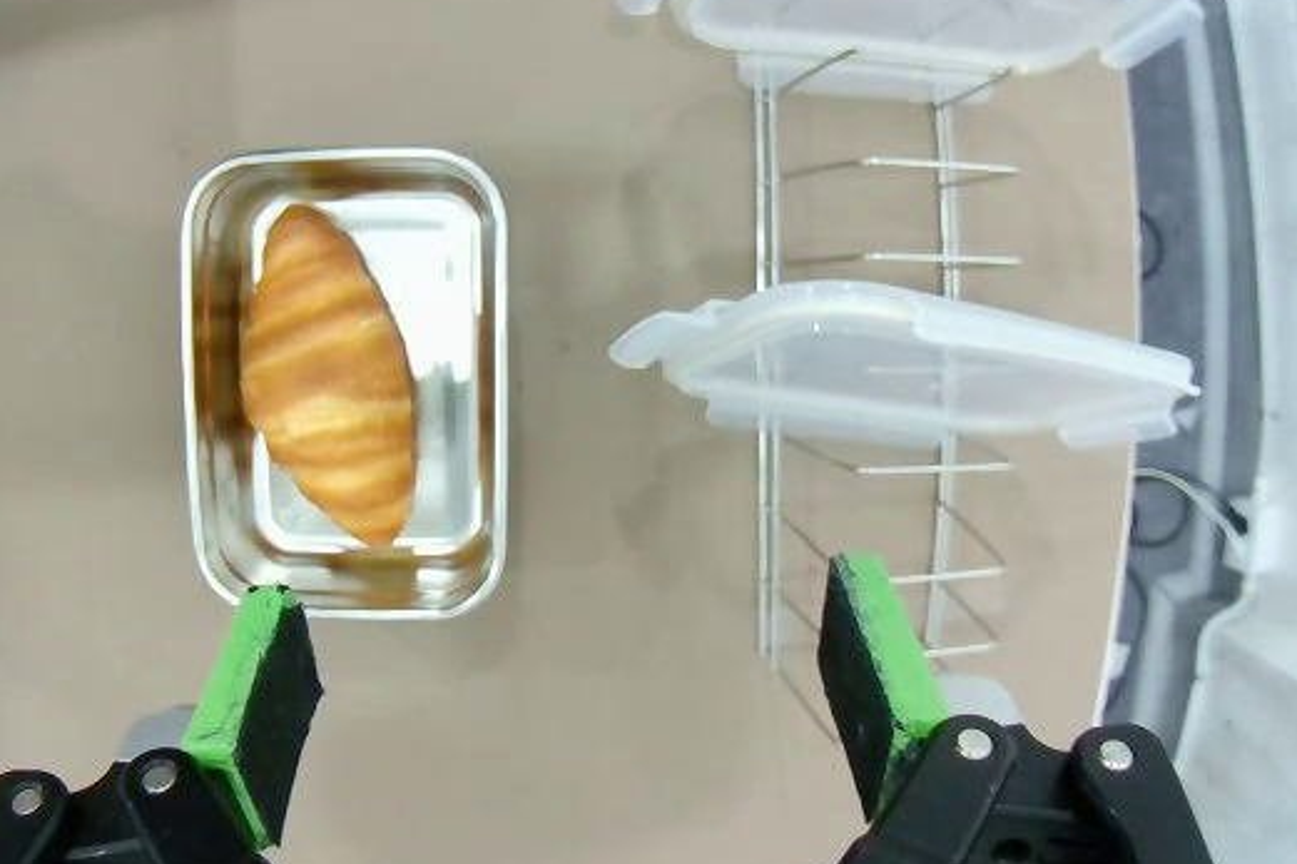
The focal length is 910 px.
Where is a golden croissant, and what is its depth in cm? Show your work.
Position in the image: (327, 372)
Edge pixels: (328, 215), (328, 514)
Apparent size = 514 - 215 = 299 px
Physical size ≈ 12.5 cm
Distance from the camera = focal length * physical size / apparent size = 910 * 12.5 / 299 = 38.0 cm
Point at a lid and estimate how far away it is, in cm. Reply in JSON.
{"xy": [957, 349], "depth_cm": 24.2}
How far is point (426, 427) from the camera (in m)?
0.40
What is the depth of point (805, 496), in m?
0.41
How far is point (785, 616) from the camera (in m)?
0.42
